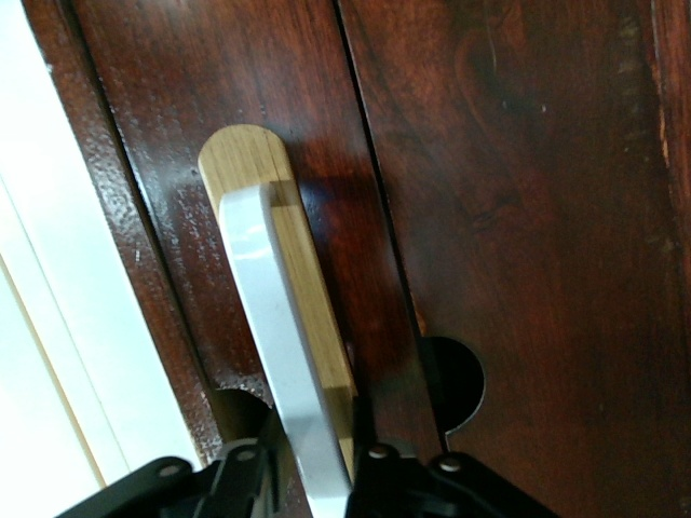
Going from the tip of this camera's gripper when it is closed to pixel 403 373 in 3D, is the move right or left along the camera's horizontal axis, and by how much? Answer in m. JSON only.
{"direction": "right", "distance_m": 0.033}

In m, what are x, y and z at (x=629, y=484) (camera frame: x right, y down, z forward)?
(0.116, 0.091, 0.172)

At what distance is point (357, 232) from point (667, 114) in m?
0.112

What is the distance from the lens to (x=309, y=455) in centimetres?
13.1

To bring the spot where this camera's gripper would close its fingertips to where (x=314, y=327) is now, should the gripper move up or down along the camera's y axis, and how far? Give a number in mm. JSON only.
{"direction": "up", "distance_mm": 30}

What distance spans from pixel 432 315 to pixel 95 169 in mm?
128

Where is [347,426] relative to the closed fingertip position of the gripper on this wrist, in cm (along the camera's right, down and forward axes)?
(1.2, 0.5, -1.4)

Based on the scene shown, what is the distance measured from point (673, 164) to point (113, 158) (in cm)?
19.2

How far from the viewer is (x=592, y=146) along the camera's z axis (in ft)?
0.468

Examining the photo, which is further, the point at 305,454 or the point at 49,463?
the point at 49,463

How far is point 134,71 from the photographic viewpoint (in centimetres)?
13.5

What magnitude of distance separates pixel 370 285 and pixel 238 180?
5.9 centimetres

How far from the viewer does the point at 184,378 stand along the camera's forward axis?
0.520 feet

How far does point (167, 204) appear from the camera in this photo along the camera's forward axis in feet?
0.476

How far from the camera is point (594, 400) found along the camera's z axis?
0.164 metres

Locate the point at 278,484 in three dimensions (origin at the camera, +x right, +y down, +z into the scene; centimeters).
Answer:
(-2.3, 7.0, 13.3)

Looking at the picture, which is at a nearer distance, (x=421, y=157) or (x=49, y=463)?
(x=421, y=157)

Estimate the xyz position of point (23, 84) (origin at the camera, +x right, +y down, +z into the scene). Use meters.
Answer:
(-0.105, -0.058, 0.135)

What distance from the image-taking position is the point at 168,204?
0.145m

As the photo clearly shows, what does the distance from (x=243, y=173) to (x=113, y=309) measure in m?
0.071

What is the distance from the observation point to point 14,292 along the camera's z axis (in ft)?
0.495

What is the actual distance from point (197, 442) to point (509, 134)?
0.537 ft

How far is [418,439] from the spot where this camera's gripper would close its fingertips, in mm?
43

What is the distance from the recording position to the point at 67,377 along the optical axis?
15.8cm
